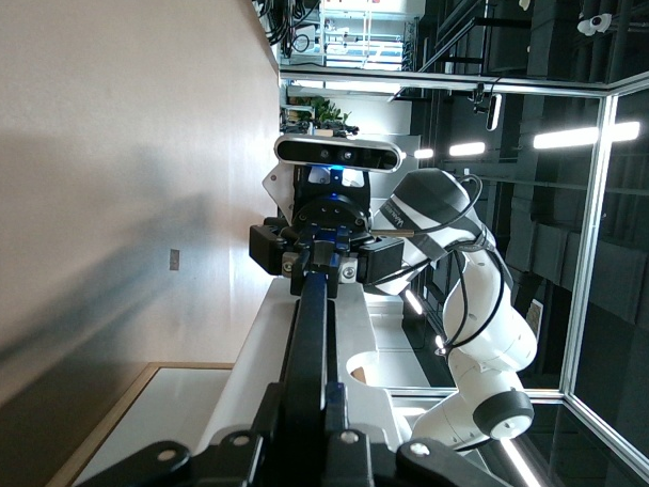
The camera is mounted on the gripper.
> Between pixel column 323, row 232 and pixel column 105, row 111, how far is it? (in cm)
Around 18.4 centimetres, point to point.
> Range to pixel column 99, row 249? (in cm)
Around 30.4 centimetres.
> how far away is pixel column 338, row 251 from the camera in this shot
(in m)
Approximately 0.289 metres.
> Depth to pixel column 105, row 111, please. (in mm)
Roughly 306 millimetres.
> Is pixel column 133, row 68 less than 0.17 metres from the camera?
no
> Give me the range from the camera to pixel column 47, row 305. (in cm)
Around 24.8 centimetres.
